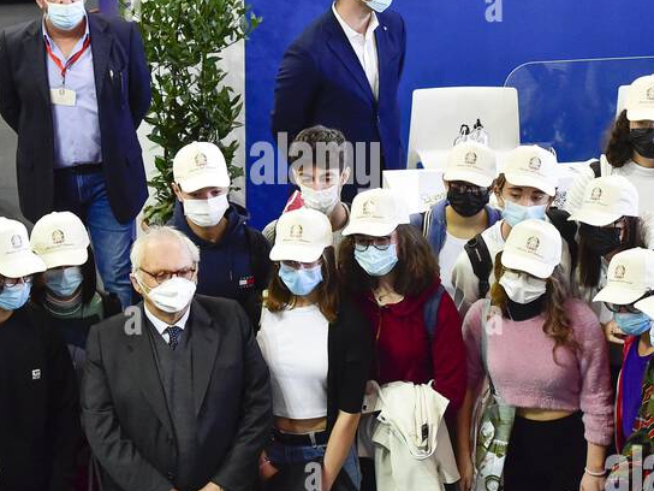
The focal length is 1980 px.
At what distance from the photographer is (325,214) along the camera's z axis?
6140mm

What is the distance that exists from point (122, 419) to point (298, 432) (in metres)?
0.54

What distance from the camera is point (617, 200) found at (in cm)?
586

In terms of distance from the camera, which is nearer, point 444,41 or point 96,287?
point 96,287

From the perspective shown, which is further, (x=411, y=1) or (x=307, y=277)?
(x=411, y=1)

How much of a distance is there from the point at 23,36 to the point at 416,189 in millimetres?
1496

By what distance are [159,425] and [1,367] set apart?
0.49 metres

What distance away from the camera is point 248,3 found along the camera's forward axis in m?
8.00

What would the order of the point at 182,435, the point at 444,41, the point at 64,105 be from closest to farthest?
1. the point at 182,435
2. the point at 64,105
3. the point at 444,41

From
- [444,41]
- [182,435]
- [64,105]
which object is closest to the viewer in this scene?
[182,435]

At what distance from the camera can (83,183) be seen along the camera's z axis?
7.14m

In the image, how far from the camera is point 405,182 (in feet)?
22.6

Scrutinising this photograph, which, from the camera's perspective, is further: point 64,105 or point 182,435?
point 64,105

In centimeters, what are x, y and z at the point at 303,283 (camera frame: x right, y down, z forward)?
(-7, 11, 560)

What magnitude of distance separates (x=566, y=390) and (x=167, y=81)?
8.71 ft

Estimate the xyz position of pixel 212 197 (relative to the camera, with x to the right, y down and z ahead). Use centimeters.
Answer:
(-34, -14, 593)

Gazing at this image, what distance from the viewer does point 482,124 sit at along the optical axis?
7.53 m

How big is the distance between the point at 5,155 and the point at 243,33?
6.52 ft

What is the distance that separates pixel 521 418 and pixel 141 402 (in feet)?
3.70

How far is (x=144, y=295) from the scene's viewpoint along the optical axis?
5.45 m

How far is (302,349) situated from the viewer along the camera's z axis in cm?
560

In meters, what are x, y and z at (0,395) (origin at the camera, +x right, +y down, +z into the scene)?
(-0.92, 0.42, 5.56)

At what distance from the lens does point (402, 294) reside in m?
5.64
